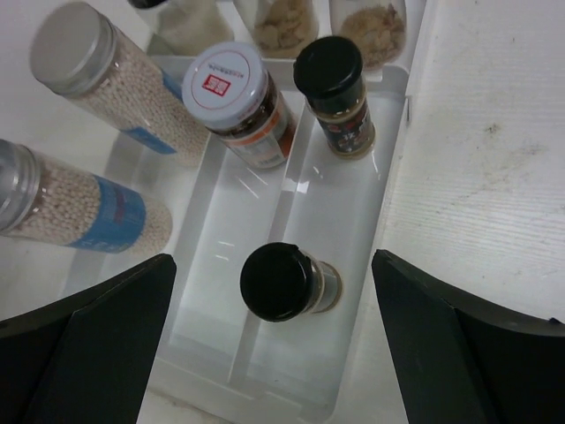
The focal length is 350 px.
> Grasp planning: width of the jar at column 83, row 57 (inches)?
2.1
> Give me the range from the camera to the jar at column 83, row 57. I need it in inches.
8.0
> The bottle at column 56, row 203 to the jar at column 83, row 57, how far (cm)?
9.2
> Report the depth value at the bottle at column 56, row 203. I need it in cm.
22.3
